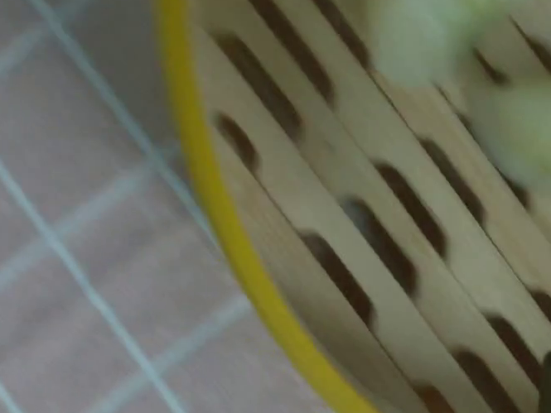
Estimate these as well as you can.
* **the spot at (520, 368) range from camera:** 203 mm
* **the spot at (152, 397) z distance from camera:** 237 mm
* **depth at the spot at (268, 96):** 216 mm
* **the spot at (48, 370) camera distance:** 240 mm
* **direct distance the spot at (268, 96)–the spot at (505, 319):** 92 mm
* **camera proximity the spot at (505, 319) vs the spot at (84, 242):** the spot at (505, 319)
* **the spot at (248, 308) depth estimate:** 236 mm
